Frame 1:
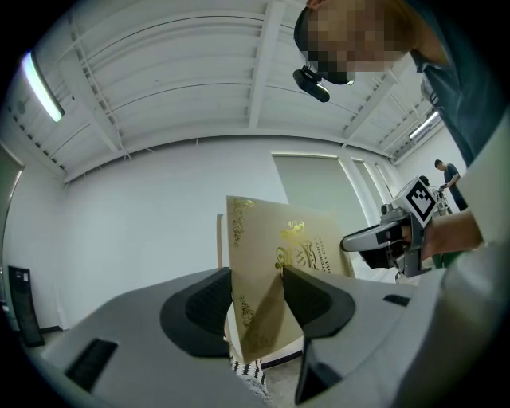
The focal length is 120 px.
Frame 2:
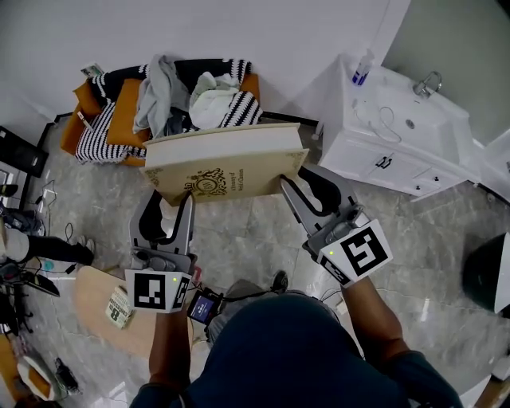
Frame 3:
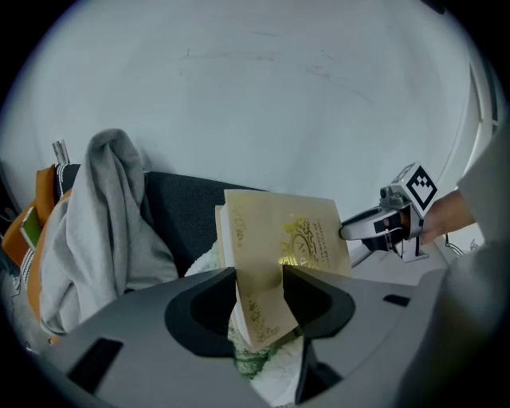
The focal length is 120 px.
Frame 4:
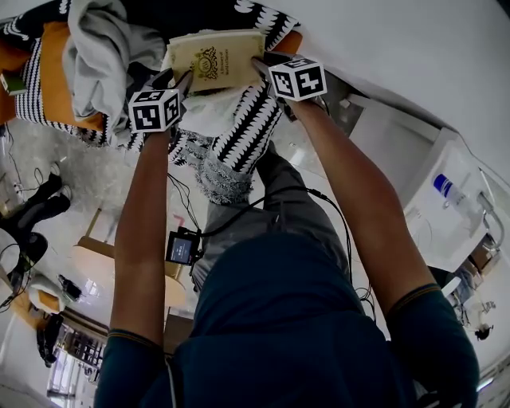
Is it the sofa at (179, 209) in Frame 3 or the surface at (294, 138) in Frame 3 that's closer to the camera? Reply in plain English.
The surface at (294, 138) in Frame 3 is closer.
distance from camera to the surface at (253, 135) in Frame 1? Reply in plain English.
I'd estimate 5.4 feet.
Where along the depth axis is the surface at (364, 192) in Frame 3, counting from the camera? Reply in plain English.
The surface at (364, 192) in Frame 3 sits about 1.1 feet away.
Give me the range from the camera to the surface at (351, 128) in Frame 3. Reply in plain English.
That's 0.8 feet.
